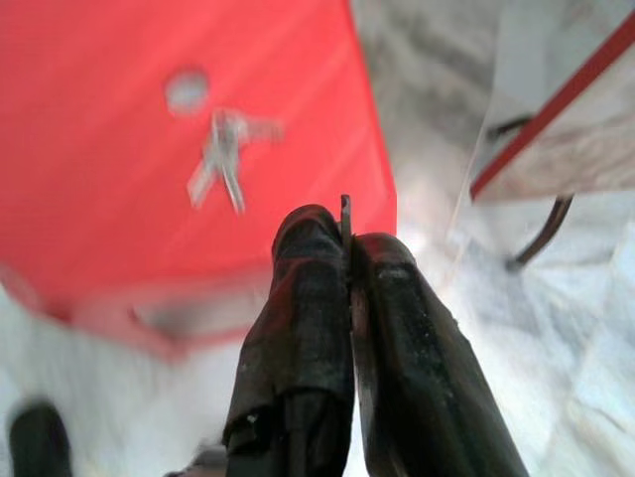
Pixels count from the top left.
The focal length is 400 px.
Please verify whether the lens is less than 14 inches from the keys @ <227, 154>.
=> yes
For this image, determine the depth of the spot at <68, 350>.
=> 64 centimetres
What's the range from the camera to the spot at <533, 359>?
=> 71 centimetres
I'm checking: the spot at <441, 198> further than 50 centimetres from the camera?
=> yes
